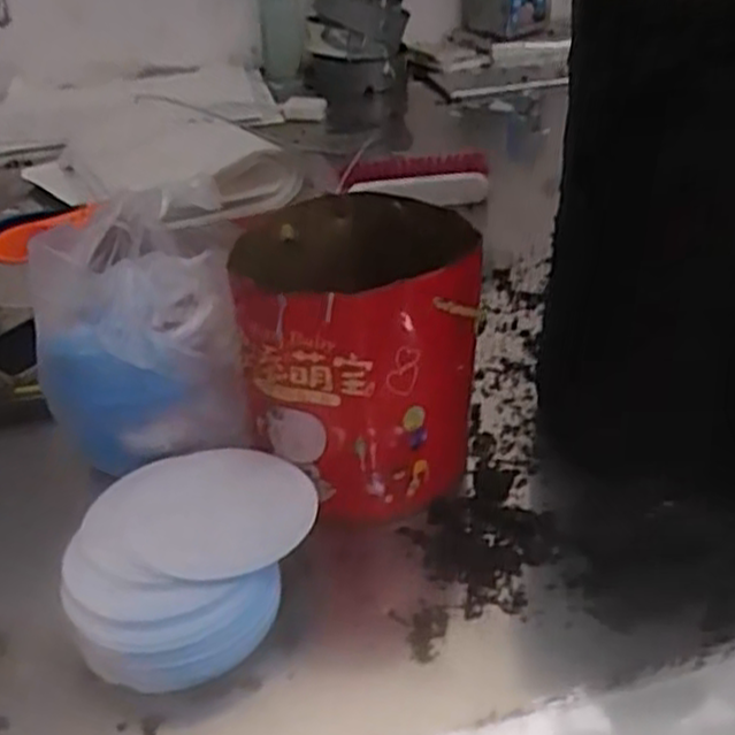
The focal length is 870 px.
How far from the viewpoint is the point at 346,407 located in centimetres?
56.3

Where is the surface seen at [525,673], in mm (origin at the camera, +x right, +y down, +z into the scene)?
(91, 177, 509)

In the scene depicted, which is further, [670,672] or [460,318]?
[460,318]

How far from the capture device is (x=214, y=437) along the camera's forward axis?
62.1 centimetres

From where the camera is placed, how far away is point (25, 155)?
1221mm

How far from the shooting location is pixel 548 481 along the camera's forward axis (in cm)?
64.4

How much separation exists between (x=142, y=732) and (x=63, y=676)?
0.062m

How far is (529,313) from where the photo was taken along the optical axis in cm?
82.5

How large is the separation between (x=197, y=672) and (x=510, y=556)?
216 millimetres

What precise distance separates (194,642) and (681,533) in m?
0.333

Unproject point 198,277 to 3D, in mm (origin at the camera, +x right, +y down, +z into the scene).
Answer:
(-121, -64, 620)

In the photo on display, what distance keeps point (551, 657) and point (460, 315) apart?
0.216 m

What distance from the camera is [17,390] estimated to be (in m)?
0.736

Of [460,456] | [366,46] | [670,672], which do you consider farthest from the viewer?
[366,46]

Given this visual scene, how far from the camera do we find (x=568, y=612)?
549 mm

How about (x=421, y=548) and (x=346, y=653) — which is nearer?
(x=346, y=653)

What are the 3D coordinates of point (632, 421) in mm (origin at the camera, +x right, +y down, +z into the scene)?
(209, 43, 692)

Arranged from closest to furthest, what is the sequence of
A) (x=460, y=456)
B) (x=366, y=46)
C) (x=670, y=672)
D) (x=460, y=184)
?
1. (x=670, y=672)
2. (x=460, y=456)
3. (x=460, y=184)
4. (x=366, y=46)

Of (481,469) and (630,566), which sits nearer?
(630,566)

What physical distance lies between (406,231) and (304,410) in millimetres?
163

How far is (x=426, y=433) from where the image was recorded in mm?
591

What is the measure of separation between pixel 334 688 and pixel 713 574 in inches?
10.16

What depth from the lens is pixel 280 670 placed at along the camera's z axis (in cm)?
51.9
